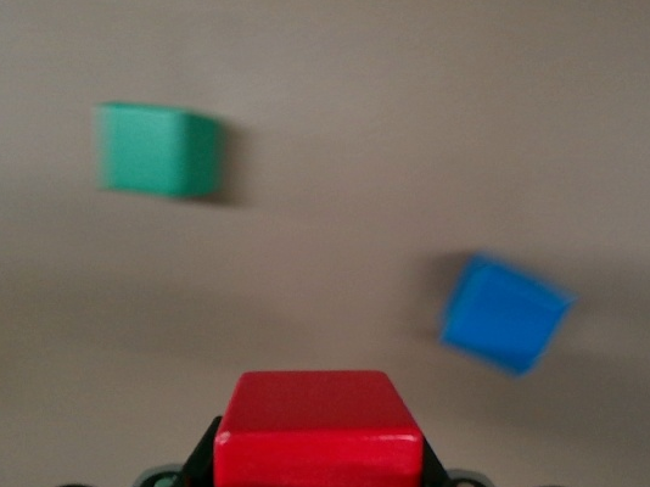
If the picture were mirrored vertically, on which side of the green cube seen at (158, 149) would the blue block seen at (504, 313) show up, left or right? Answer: right
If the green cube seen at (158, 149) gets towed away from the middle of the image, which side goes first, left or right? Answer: left
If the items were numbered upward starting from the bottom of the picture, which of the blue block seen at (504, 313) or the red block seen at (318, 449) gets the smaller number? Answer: the red block
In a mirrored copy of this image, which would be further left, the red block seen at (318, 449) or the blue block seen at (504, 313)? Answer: the blue block
